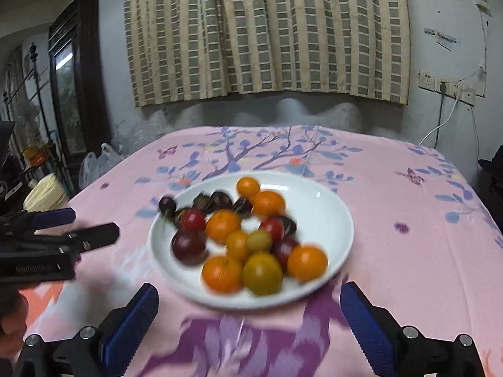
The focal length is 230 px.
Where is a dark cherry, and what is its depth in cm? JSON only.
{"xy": [188, 245], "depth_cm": 24.0}
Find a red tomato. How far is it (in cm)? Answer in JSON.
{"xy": [274, 226], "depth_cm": 24.3}
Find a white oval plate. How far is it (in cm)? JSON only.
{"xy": [321, 216], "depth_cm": 29.8}
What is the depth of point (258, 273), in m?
0.20
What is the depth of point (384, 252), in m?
0.25
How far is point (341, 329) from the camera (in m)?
0.18
